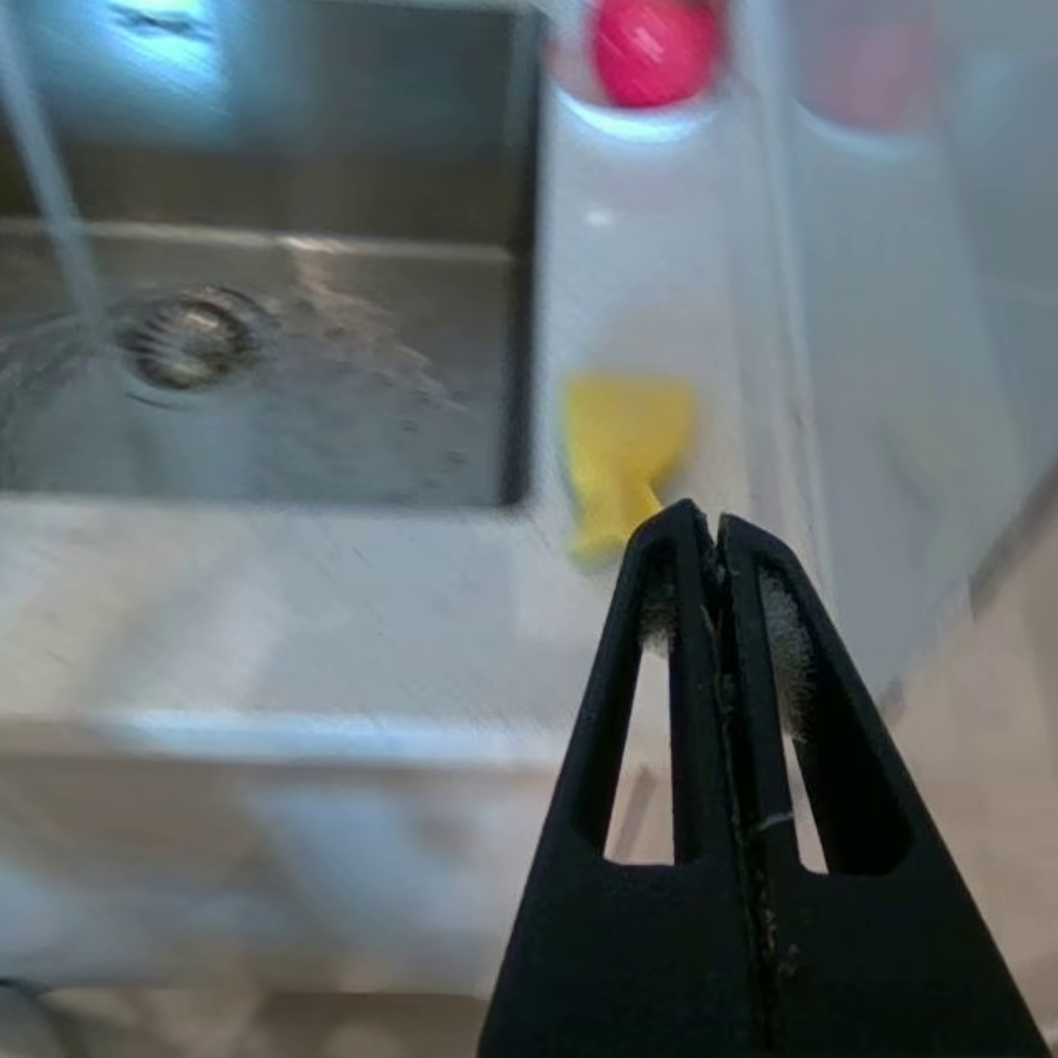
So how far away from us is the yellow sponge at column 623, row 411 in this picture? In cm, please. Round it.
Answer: 51 cm.
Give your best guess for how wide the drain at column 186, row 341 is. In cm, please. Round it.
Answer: 10 cm.
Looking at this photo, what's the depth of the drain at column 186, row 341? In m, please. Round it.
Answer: 0.79 m.
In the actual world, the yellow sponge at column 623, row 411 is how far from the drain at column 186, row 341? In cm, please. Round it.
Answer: 44 cm.
